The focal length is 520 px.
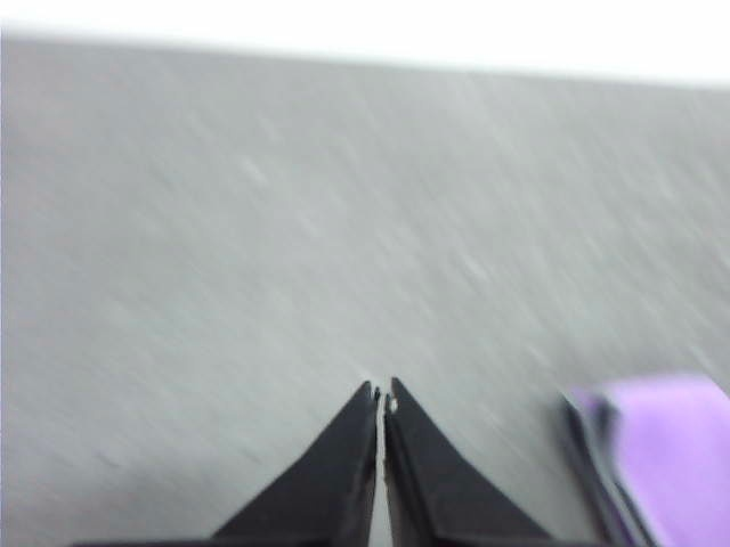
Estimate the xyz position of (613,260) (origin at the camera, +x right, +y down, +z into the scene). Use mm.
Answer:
(204, -11, 456)

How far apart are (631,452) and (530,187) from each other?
29.0 cm

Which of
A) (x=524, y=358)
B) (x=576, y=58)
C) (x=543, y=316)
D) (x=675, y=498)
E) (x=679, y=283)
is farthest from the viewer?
(x=576, y=58)

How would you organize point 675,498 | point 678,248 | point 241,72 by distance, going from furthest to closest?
point 241,72, point 678,248, point 675,498

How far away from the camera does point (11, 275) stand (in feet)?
1.14

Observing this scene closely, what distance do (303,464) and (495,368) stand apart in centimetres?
28.1

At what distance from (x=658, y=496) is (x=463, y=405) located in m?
0.12

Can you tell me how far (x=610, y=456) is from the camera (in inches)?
11.77

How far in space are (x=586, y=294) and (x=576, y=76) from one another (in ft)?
1.47

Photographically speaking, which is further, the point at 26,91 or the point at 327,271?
the point at 26,91

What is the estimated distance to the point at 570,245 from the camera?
0.46m

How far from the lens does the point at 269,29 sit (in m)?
0.64

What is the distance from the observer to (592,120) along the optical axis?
2.136 ft

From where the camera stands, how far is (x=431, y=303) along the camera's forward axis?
385 millimetres

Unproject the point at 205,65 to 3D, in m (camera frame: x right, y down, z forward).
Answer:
(-0.200, -0.239, 0.600)

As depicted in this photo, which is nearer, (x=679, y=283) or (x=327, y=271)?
(x=327, y=271)

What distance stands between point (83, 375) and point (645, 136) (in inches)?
25.35

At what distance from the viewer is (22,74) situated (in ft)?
1.74

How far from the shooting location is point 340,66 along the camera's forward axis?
65.1 cm

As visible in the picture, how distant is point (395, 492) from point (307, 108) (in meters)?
0.52

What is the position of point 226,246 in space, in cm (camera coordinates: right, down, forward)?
(-11.7, -2.0, 39.7)

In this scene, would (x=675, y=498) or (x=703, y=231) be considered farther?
(x=703, y=231)

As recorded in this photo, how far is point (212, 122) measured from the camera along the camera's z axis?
51.9 cm
